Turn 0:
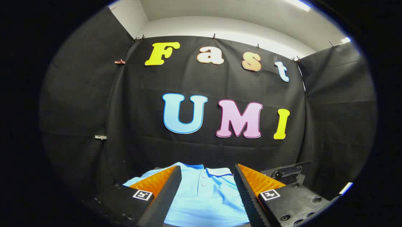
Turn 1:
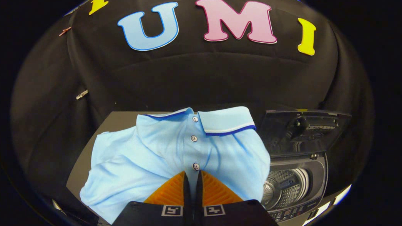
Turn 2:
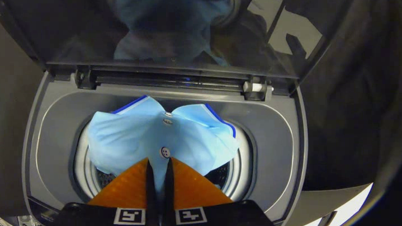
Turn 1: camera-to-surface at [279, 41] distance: 43 centimetres
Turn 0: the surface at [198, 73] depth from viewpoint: 87 centimetres
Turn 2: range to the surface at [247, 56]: 20 centimetres
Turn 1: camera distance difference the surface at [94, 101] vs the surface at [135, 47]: 31 centimetres
